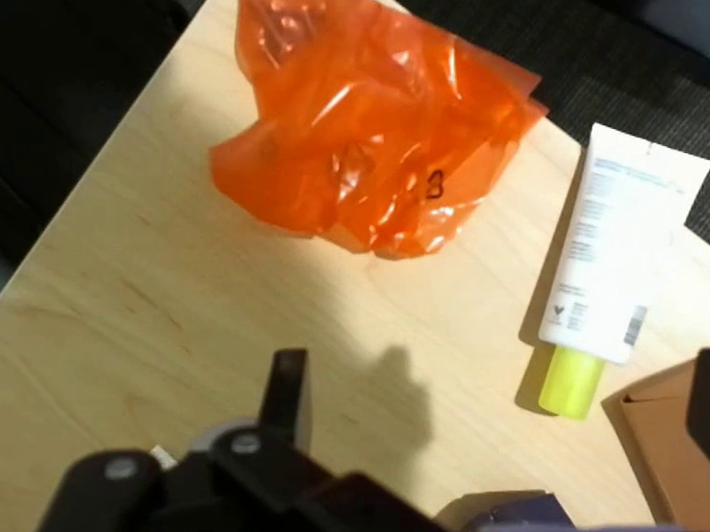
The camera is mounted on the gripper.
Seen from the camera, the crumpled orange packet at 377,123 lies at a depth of 29 centimeters.
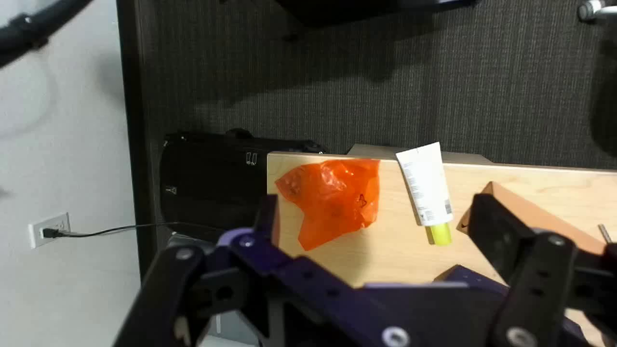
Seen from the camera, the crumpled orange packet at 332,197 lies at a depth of 47 centimeters.
